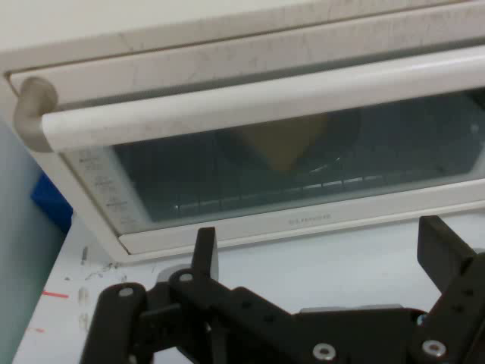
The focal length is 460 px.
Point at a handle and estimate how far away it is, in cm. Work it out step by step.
Pixel: (450, 71)
Edges: (254, 82), (260, 121)
Apparent size = √((260 - 254)² + (121 - 82)²) = 39 px
Physical size ≈ 2.3 cm
Distance from the camera = focal length · physical size / apparent size = 460 · 2.3 / 39 = 27.1 cm
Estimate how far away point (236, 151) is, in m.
0.402
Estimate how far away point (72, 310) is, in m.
0.514
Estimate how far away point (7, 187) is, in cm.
67.1
